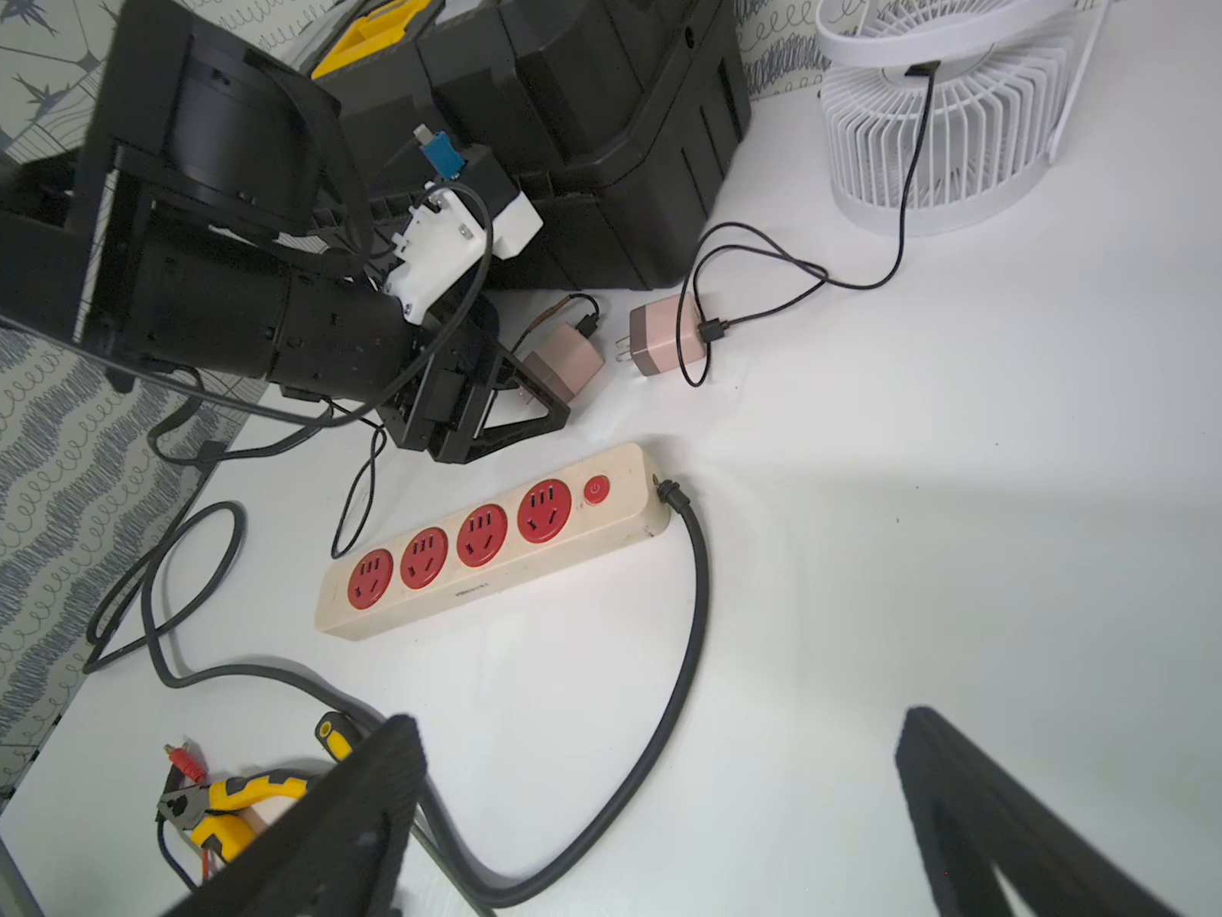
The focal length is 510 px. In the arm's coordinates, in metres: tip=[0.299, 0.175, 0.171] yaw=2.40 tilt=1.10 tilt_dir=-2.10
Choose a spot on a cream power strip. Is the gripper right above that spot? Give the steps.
Cream power strip: at (594, 507)
Spot straight below the gripper: (806, 789)
Gap right in the image ≈ -0.094 m
Gap up in the image ≈ 0.127 m
Image right, in the arm's axes = (cos(yaw), sin(yaw)) = (cos(2.40), sin(2.40)) = (-0.737, 0.675)
Image up, in the arm's axes = (-sin(yaw), cos(yaw)) = (-0.675, -0.737)
Move = gap right × image right + gap up × image up = -0.094 × (-0.737, 0.675) + 0.127 × (-0.675, -0.737) = (-0.016, -0.157) m
Goal = tip + move = (0.299, 0.175) + (-0.016, -0.157) = (0.283, 0.018) m
Length of the move = √((-0.016)² + (-0.157)²) = 0.158 m
Lined up (within 0.02 m)? 0.158 ≥ 0.02, so no
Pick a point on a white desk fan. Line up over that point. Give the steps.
White desk fan: at (996, 93)
Spot straight below the gripper: (806, 789)
Gap right in the image ≈ 0.154 m
Gap up in the image ≈ 0.281 m
Image right, in the arm's axes = (cos(yaw), sin(yaw)) = (cos(2.40), sin(2.40)) = (-0.737, 0.675)
Image up, in the arm's axes = (-sin(yaw), cos(yaw)) = (-0.675, -0.737)
Move = gap right × image right + gap up × image up = 0.154 × (-0.737, 0.675) + 0.281 × (-0.675, -0.737) = (-0.303, -0.103) m
Goal = tip + move = (0.299, 0.175) + (-0.303, -0.103) = (-0.004, 0.072) m
Length of the move = √((-0.303)² + (-0.103)²) = 0.320 m
Lined up to begin with (within 0.02 m)? 0.320 ≥ 0.02, so no
